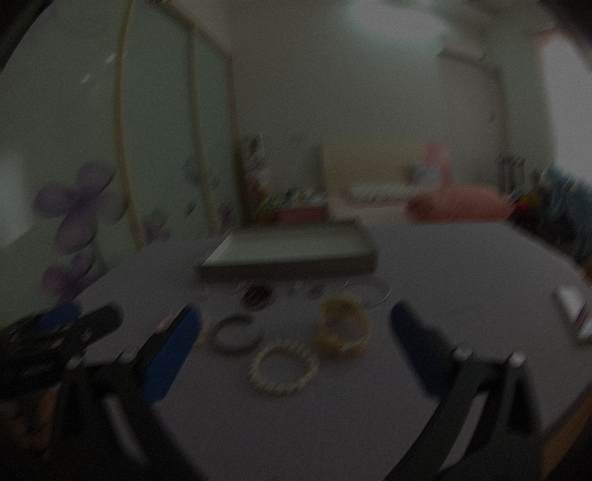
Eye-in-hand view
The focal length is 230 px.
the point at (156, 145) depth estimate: 3.4 ft.
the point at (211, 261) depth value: 1.5 ft.
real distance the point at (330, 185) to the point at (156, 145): 5.6 ft.
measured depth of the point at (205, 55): 4.7 ft.
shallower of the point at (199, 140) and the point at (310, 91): The point at (199, 140).
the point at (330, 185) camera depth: 7.5 ft.
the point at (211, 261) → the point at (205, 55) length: 6.7 ft.
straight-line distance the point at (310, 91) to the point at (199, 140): 4.4 ft.
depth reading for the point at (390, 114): 6.7 ft.
